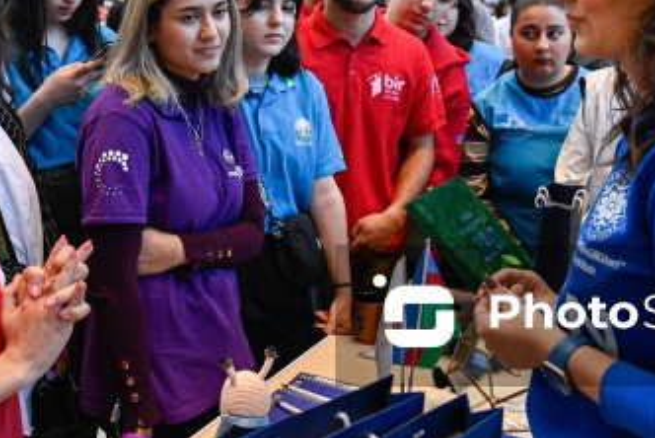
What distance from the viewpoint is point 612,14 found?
1.02 m

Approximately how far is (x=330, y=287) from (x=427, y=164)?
583 millimetres

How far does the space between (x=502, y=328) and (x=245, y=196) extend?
1086 mm

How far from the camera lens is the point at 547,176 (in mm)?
2639

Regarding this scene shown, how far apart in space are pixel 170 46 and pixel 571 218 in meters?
0.98

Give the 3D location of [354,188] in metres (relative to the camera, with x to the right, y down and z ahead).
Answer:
(0.09, -0.10, 2.83)

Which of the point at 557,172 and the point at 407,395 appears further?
the point at 557,172

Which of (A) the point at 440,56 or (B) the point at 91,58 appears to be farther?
(A) the point at 440,56

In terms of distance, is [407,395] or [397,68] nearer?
[407,395]

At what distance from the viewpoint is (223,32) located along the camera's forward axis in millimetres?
2051

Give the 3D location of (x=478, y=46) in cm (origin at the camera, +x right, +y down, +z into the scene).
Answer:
(75, -86, 433)

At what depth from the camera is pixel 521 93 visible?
2.84 meters

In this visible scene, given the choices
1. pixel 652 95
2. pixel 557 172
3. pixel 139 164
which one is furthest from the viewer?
pixel 557 172

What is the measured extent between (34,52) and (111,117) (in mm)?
855

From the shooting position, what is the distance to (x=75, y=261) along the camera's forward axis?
1305 millimetres

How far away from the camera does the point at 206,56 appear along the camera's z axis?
203 cm

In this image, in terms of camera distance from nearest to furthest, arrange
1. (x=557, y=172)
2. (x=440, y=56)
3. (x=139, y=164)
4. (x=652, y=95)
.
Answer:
(x=652, y=95)
(x=139, y=164)
(x=557, y=172)
(x=440, y=56)

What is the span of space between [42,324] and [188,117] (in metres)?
0.83

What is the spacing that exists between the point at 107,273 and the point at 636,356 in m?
1.15

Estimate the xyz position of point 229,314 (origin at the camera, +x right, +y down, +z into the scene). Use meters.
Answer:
(-0.23, 0.22, 2.04)

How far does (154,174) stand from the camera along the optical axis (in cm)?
190

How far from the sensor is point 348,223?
9.19ft

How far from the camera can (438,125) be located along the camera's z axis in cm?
293
